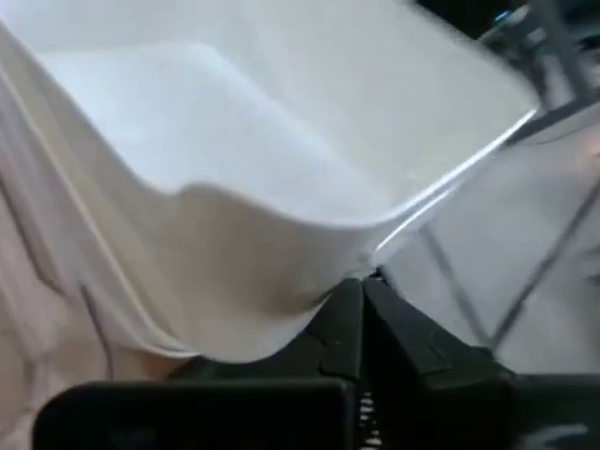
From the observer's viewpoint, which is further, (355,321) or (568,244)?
(568,244)

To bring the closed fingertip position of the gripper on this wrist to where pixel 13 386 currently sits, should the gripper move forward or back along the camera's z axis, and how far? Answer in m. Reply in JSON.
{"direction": "forward", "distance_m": 0.072}

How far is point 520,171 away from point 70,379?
278.9 centimetres

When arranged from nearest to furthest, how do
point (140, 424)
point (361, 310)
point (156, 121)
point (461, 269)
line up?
1. point (140, 424)
2. point (361, 310)
3. point (156, 121)
4. point (461, 269)

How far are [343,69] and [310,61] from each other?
0.075 feet

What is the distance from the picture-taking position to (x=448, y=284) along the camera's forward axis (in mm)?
1800

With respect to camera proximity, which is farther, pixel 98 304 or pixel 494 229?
pixel 494 229

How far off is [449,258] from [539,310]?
28.47 inches

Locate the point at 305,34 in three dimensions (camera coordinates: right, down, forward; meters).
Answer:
(0.004, -0.126, 0.268)

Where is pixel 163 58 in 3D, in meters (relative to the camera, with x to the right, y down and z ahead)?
(-0.090, -0.110, 0.274)

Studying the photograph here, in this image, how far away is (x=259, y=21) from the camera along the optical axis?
274 millimetres

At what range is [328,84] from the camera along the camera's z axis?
266 millimetres

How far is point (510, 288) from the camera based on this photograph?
2041 mm

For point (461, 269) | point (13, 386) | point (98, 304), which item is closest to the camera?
point (13, 386)

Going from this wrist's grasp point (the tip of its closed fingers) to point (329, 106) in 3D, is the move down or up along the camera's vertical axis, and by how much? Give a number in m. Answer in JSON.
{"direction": "up", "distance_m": 0.097}

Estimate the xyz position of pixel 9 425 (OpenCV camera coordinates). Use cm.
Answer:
(-12.1, 8.4, 17.5)

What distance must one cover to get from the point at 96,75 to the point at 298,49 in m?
0.124

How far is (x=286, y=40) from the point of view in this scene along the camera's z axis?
0.891ft

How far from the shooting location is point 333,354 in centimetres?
6.5

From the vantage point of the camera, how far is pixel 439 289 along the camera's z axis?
5.780 feet

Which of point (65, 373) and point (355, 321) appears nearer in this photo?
point (355, 321)

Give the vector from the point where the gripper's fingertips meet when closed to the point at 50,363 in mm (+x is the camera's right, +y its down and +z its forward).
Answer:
(-131, 44, 82)

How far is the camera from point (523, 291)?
209.4 centimetres

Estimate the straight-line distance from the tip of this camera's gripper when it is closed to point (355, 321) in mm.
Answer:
31

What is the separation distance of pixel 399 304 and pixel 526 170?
289.1cm

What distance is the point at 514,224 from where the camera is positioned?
226.7 centimetres

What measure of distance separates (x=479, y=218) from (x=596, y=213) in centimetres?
151.9
